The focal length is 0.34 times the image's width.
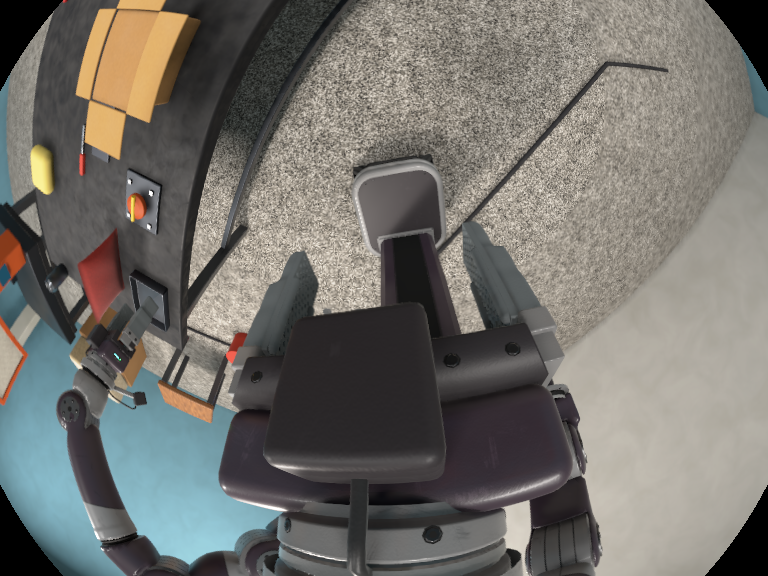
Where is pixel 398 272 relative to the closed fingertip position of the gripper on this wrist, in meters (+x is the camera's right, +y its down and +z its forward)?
(0.054, -0.038, 0.824)

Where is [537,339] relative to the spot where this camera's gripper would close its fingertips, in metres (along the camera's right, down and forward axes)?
(0.051, 0.038, -0.081)

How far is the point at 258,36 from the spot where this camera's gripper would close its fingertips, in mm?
493

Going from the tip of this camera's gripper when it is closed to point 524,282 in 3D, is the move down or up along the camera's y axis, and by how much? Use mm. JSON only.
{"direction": "down", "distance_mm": 18}

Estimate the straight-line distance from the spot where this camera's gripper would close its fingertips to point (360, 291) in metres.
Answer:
1.60

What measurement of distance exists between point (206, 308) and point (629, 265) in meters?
3.76

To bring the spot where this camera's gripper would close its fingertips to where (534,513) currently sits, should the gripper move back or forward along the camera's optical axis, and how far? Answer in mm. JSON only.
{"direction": "forward", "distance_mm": 61}

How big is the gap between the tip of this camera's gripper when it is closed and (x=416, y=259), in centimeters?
88.0

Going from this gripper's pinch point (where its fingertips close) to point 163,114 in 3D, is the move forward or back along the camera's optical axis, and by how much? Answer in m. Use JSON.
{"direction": "forward", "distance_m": 0.149}

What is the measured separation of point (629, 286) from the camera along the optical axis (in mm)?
1764

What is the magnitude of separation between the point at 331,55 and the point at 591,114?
142.8cm

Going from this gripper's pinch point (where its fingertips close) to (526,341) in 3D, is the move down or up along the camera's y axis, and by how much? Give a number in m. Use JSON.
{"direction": "down", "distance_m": 0.036}

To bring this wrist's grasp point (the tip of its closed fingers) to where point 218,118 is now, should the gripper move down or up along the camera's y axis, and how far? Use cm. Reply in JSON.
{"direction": "up", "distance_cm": 31.0}

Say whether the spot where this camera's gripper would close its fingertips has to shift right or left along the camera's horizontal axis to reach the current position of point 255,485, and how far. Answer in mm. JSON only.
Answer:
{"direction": "left", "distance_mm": 33}

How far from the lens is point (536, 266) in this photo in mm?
1623

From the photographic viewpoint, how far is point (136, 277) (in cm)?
54.0

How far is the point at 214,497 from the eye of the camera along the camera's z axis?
2269 mm

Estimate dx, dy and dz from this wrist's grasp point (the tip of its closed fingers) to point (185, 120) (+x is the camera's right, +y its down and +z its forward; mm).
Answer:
(-391, -309, 171)

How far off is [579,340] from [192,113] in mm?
3293

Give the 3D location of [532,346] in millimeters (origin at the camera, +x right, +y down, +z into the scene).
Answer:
(42, 17, 64)
